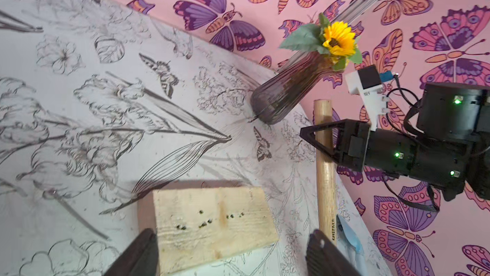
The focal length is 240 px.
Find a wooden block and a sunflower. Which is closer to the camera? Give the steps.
Wooden block: pixel (213, 224), depth ≈ 29.6 cm
Sunflower: pixel (339, 35), depth ≈ 46.0 cm
Comparison: 29.6 < 46.0
Answer: wooden block
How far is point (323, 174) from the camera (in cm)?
39.4
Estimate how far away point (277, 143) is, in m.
0.606
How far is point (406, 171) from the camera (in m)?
0.325
